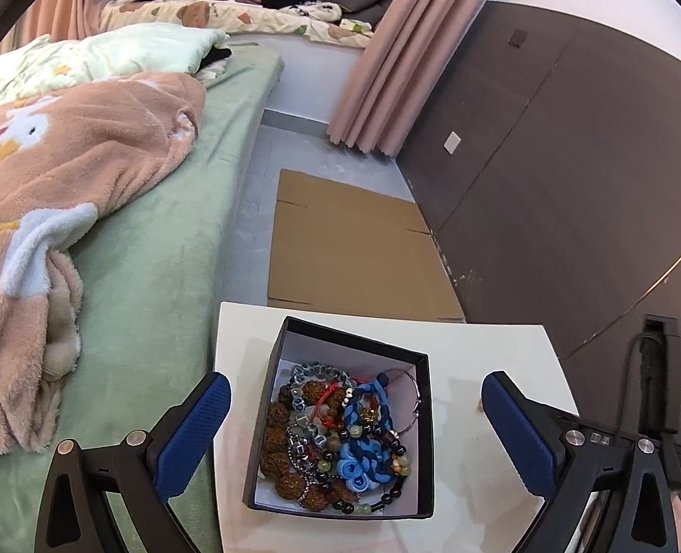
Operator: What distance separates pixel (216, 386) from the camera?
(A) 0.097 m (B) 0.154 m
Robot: (A)
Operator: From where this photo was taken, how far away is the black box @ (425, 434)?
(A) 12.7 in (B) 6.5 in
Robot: (B)
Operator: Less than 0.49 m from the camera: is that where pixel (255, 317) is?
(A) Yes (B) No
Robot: (A)
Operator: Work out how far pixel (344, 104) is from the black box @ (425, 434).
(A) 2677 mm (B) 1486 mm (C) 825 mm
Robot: (B)
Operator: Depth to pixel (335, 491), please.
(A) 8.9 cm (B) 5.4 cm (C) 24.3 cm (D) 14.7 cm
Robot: (D)
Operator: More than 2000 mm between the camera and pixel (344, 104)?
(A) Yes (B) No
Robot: (B)
